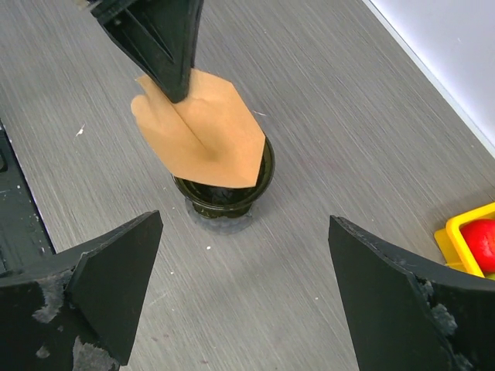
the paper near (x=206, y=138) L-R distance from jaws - 3cm to the left
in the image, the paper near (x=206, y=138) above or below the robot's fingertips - above
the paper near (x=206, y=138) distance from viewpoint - 25cm
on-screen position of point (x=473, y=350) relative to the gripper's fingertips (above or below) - below
